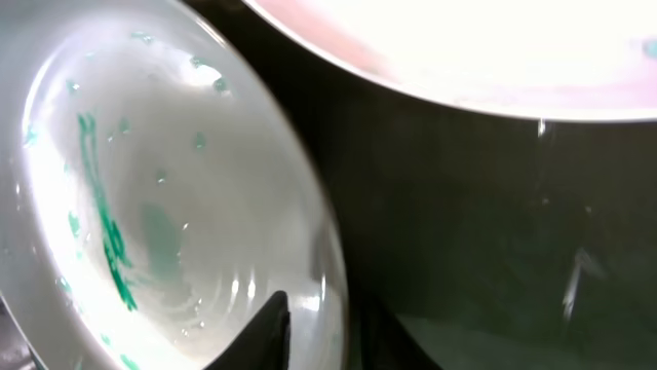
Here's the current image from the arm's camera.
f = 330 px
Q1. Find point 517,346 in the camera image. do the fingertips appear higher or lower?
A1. In the camera image, the fingertips appear higher than point 517,346.

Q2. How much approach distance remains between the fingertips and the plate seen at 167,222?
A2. Estimated 3.8 cm.

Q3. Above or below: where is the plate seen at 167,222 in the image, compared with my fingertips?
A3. The plate seen at 167,222 appears above the fingertips in the image.

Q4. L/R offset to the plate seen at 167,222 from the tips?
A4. From here, 6.1 cm left.

